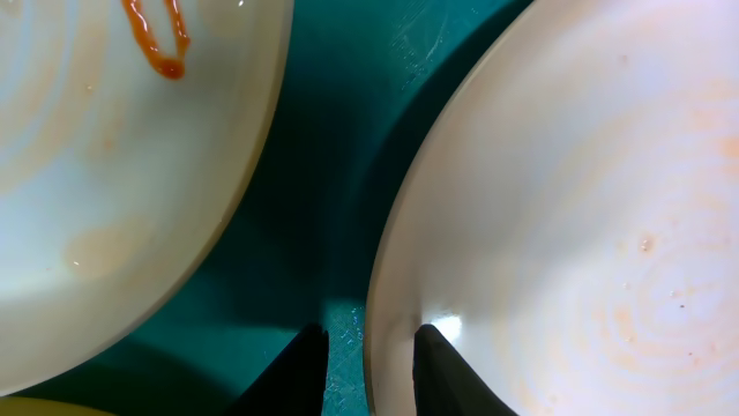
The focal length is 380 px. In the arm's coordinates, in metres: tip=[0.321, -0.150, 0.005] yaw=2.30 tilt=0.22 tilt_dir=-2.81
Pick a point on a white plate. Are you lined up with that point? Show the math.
White plate: pixel (560, 244)
Where the gripper would land: (366, 334)
Error right in the picture ~ 0.053 m
Error up in the picture ~ 0.023 m
Picture right, in the arm's axes = (cos(yaw), sin(yaw)) = (cos(2.30), sin(2.30)) = (-0.666, 0.746)
Picture up, in the arm's axes = (-sin(yaw), cos(yaw)) = (-0.746, -0.666)
Move = error right * picture right + error up * picture up = 0.053 * (-0.666, 0.746) + 0.023 * (-0.746, -0.666) = (-0.052, 0.024) m
Target = tip + move = (0.321, -0.150) + (-0.052, 0.024) = (0.269, -0.126) m
Length of the move = sqrt((-0.052)**2 + 0.024**2) = 0.057 m
Lined up (within 0.02 m)? 0.057 >= 0.02, so no
